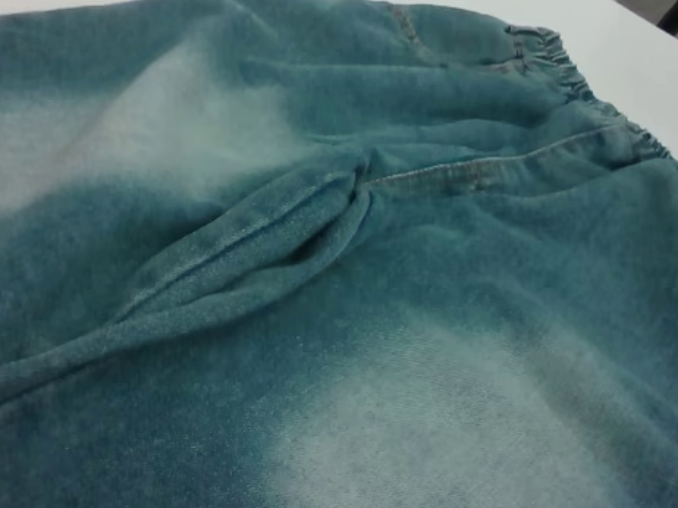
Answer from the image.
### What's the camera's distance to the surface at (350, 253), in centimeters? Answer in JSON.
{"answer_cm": 34.7}

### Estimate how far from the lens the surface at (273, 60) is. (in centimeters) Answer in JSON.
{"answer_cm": 43.6}

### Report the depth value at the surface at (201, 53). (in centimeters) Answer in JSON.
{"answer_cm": 39.9}

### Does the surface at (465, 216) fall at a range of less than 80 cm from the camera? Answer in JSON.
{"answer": true}

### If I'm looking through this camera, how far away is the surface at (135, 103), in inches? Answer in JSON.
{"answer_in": 13.2}

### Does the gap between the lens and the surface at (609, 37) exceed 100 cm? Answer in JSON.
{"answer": false}

